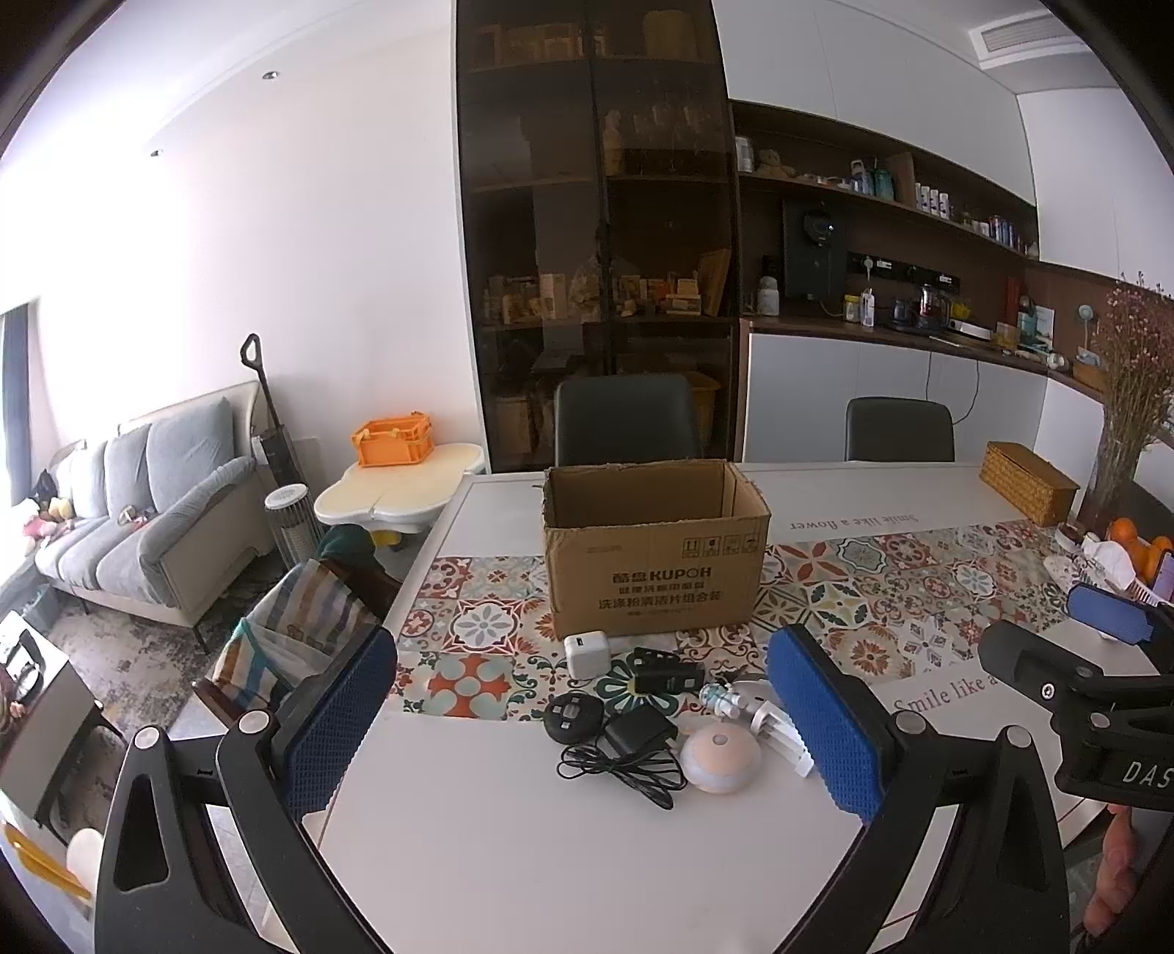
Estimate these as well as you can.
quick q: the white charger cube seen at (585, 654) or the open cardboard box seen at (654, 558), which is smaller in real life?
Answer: the white charger cube
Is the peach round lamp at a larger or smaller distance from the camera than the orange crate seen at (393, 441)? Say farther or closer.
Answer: closer
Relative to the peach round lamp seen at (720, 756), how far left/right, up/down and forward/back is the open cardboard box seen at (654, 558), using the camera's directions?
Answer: 4.4 centimetres to the left; 15.8 centimetres up; 12.3 centimetres forward
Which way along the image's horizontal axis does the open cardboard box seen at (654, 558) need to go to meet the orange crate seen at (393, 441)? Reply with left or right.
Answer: left
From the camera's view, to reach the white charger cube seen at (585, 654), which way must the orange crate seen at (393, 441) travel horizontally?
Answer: right
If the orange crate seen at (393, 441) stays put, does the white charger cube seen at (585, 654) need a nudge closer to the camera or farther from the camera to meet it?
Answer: farther
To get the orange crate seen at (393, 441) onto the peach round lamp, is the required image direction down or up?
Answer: down
